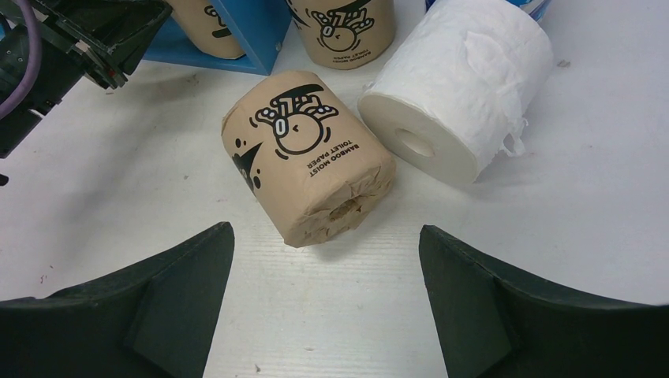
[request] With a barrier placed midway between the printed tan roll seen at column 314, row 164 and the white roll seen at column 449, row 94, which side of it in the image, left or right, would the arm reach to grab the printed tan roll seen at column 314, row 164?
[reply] left
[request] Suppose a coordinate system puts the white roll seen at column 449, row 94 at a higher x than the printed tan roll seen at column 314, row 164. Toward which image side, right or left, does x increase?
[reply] right
